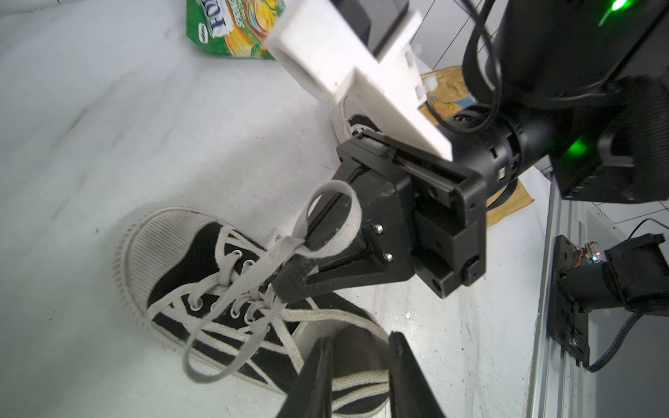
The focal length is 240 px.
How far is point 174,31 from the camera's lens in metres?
0.308

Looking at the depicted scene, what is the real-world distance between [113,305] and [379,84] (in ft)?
0.782

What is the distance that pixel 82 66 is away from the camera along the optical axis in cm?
25.5

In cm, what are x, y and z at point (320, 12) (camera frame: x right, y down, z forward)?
(-0.4, -5.7, 7.5)

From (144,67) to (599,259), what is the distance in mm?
754

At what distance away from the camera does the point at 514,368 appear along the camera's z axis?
29.1 cm

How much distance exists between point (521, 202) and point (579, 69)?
0.377m

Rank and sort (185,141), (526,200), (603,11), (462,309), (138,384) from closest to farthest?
(603,11) → (138,384) → (185,141) → (462,309) → (526,200)

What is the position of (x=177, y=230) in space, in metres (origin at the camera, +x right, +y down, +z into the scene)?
(-0.121, 0.016, 0.194)

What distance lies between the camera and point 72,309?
0.185 metres

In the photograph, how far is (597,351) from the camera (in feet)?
1.119

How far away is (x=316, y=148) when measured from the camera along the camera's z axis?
0.315 m

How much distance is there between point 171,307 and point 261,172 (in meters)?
0.147

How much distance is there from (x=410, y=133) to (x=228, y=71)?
29.4 centimetres

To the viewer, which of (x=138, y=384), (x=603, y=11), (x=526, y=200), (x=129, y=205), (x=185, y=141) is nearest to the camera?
(x=603, y=11)

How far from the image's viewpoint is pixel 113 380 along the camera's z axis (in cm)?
17.8

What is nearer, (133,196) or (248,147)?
(133,196)

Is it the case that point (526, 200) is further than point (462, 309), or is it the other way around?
point (526, 200)

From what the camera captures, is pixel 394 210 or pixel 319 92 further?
pixel 394 210

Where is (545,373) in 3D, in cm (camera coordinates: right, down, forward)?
(27.7, 20.3, 30.0)

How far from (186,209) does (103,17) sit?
25.3cm

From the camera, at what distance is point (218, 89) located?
29.7cm

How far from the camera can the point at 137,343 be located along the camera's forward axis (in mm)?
189
